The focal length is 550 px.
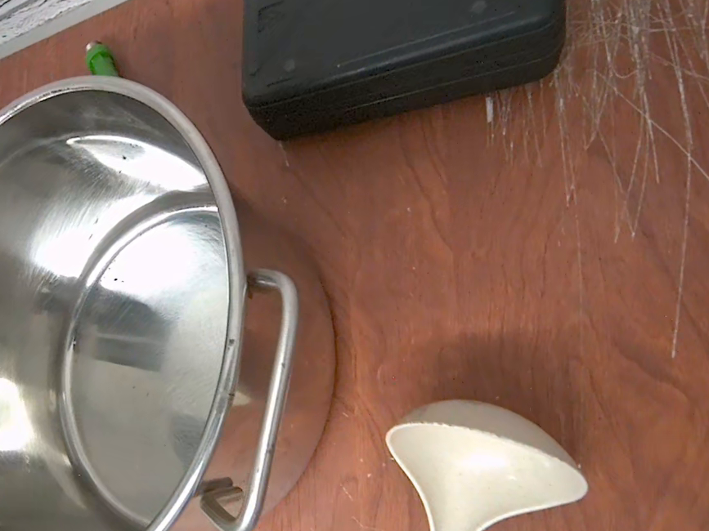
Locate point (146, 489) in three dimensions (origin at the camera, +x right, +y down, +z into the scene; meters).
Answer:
(-0.154, 0.158, 0.382)

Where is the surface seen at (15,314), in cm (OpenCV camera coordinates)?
(-26.3, 3.5, 38.0)

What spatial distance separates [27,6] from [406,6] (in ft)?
1.45

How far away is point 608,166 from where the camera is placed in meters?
0.37

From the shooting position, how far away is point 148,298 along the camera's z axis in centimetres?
41.7

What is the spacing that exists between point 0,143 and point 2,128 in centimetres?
1.1

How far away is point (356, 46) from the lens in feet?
1.19

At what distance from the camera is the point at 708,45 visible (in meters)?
0.38

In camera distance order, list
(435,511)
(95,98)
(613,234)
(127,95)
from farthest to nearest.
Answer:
(613,234), (435,511), (95,98), (127,95)

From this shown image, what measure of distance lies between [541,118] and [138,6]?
14.66 inches

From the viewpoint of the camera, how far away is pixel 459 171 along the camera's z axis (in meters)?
0.39

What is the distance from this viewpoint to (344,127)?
1.369 feet

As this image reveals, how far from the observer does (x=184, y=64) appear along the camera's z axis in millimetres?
481

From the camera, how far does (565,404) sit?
34.6cm

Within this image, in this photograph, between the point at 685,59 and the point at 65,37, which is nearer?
the point at 685,59

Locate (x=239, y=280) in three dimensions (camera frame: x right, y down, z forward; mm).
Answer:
(-48, 6, 223)

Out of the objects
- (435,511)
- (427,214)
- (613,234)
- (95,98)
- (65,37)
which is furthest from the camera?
(65,37)

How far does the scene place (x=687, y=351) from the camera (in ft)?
1.12

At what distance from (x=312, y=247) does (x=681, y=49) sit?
225mm

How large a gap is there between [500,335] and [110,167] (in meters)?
0.27

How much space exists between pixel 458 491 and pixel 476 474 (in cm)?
1.5

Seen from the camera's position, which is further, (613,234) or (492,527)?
(613,234)

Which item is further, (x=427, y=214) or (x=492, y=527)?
(x=427, y=214)
